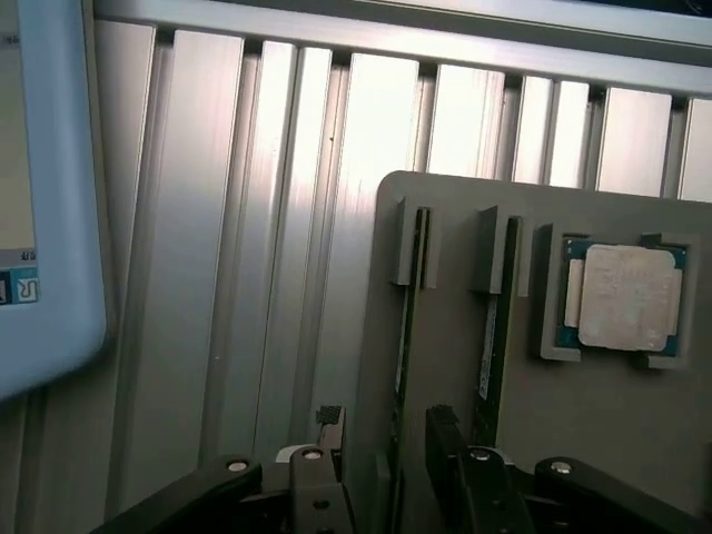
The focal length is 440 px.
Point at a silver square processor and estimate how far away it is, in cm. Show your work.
Position in the image: (629, 280)
Endpoints: (624, 349), (635, 247)
Size in the image = sqrt((635 - 624)^2 + (349 - 247)^2) = 103 px
Actual size: about 4.3 cm
Distance from the camera = focal length * actual size / size in the image = 440 * 4.3 / 103 = 18.4 cm
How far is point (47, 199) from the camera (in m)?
0.165
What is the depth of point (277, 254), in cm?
20.0
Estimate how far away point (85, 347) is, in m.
0.166
